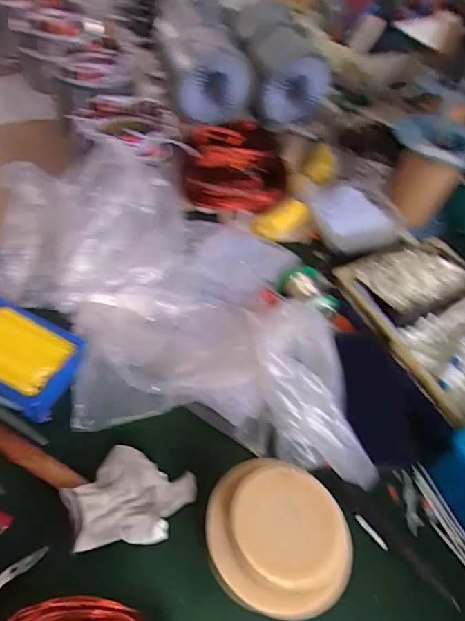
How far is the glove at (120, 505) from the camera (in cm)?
43.9
